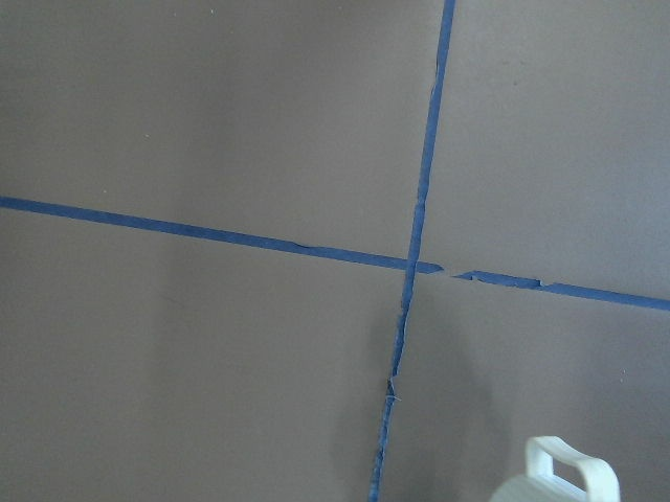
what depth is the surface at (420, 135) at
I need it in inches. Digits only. 17.7
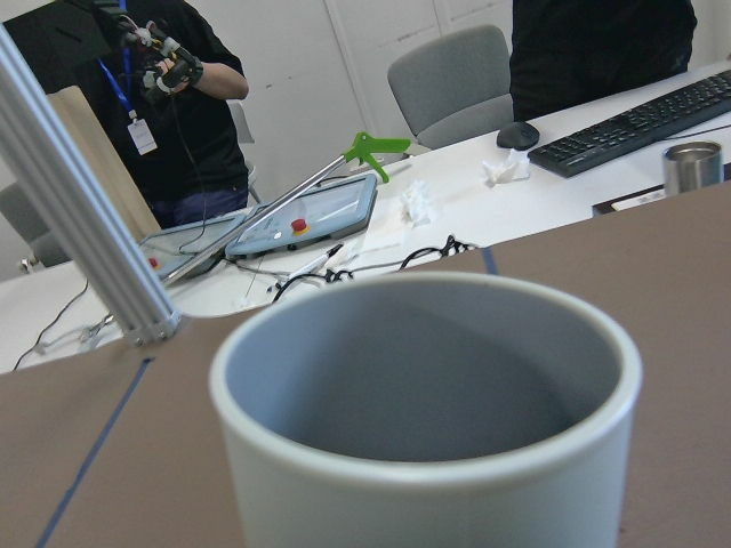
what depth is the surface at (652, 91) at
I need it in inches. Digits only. 42.2
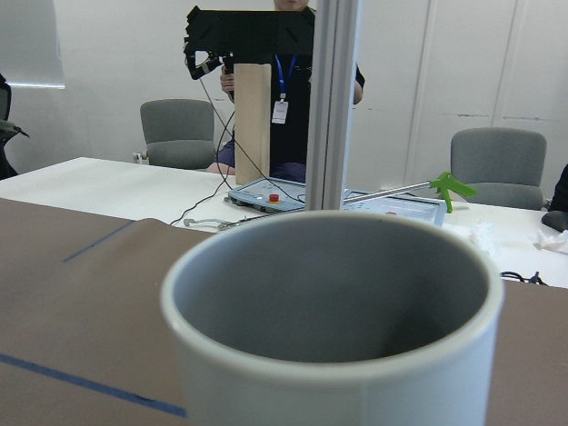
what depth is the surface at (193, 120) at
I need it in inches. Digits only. 101.1
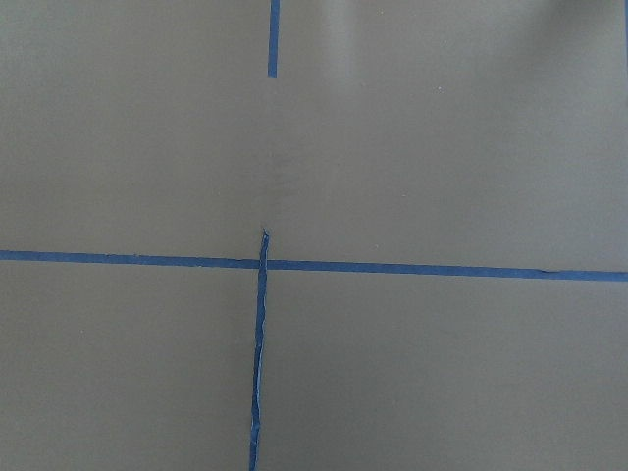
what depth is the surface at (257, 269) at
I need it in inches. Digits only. 18.9
